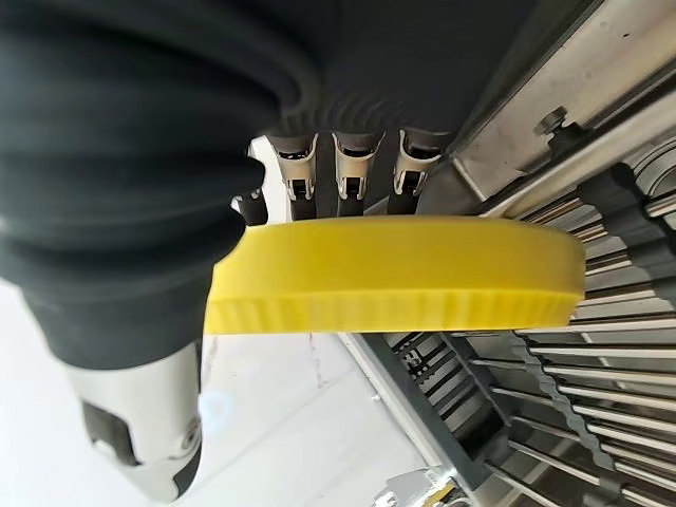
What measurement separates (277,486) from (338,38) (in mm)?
525

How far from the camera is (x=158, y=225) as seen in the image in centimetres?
4.7

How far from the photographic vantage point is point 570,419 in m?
0.247

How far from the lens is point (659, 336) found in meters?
0.160

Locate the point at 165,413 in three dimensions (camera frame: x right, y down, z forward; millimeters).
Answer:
(-32, 29, 67)

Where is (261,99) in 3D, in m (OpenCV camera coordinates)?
(-0.010, -0.029, 0.056)

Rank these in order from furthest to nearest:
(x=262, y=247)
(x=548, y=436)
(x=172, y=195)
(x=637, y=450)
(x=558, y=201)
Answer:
(x=548, y=436) > (x=637, y=450) > (x=558, y=201) > (x=262, y=247) > (x=172, y=195)

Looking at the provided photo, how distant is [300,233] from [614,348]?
0.190 m

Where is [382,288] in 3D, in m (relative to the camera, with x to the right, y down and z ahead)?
(0.022, 0.007, 0.121)

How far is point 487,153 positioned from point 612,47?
0.146 meters

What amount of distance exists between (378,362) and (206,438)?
11.20 inches

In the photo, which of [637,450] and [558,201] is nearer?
[558,201]

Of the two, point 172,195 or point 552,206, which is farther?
point 552,206

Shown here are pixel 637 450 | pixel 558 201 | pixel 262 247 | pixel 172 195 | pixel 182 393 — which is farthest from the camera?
pixel 637 450

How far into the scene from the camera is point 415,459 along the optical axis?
1.574 feet

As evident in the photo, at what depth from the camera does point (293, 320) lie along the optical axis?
0.135 m

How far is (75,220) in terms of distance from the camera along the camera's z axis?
41 mm

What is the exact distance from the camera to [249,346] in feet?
1.563

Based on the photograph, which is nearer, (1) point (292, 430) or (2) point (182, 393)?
(2) point (182, 393)

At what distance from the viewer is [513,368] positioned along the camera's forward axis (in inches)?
11.43

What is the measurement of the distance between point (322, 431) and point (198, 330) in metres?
0.460

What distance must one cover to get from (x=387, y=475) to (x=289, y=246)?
47.4 cm

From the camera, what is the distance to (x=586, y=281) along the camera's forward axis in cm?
18.4
